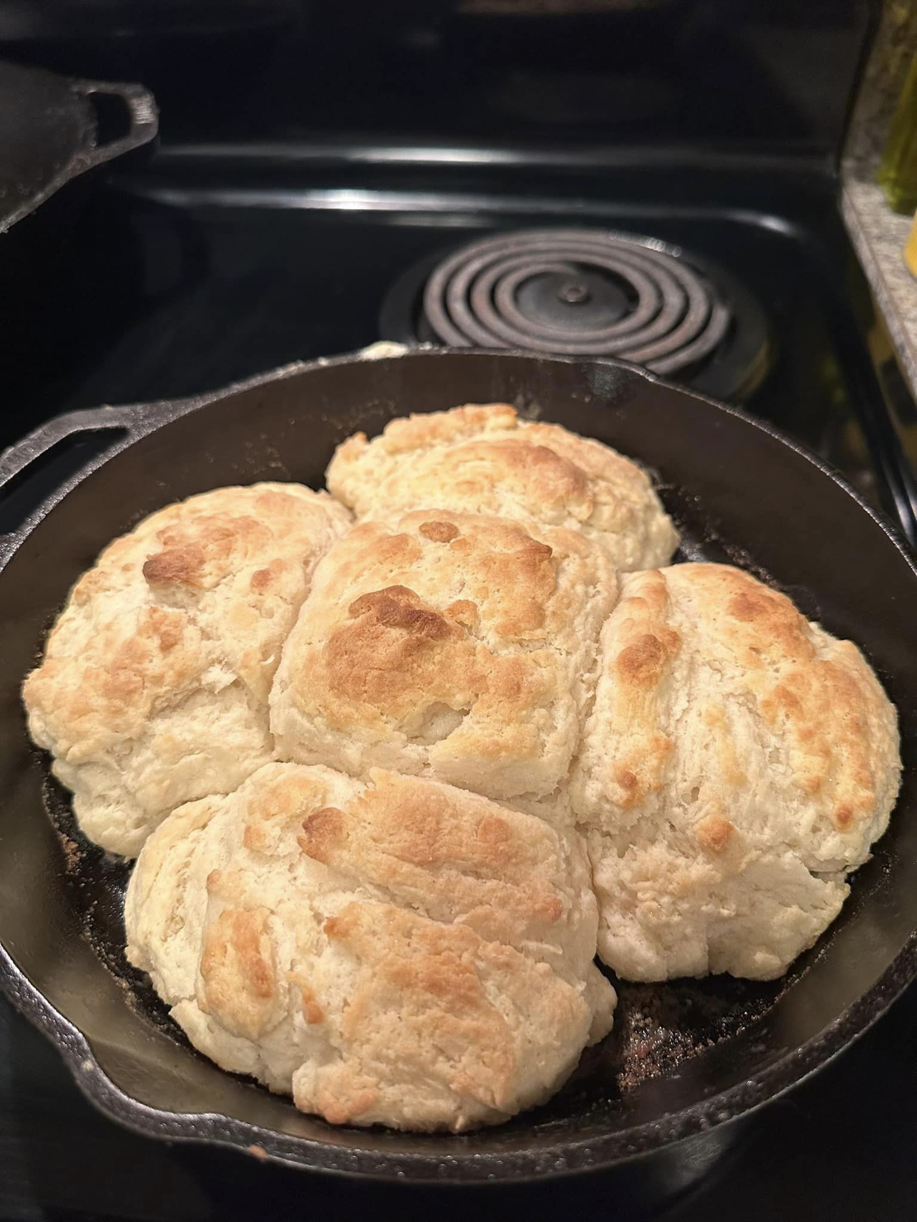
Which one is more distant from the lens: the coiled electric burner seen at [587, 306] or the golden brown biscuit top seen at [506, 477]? coiled electric burner
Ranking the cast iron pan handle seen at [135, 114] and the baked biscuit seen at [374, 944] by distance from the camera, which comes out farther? cast iron pan handle
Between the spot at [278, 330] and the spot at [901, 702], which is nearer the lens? spot at [901, 702]
